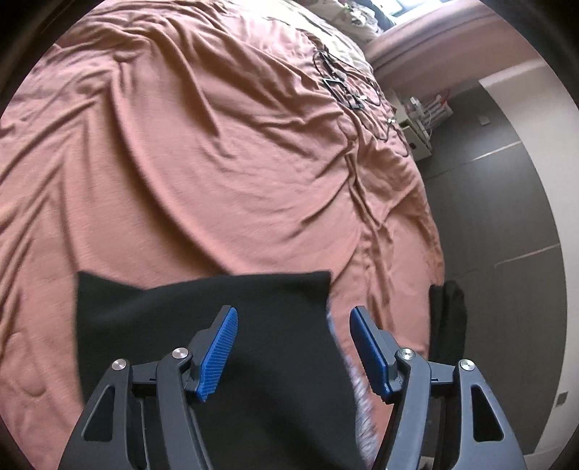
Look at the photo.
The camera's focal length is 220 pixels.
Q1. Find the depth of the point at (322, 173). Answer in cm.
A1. Its depth is about 31.8 centimeters.

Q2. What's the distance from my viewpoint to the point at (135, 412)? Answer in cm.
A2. It's about 4.8 centimeters away.

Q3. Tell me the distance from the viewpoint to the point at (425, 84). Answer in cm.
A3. It's about 93.7 centimeters away.

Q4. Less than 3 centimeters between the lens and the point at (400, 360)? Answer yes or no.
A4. No

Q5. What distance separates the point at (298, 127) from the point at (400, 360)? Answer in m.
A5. ~0.322 meters

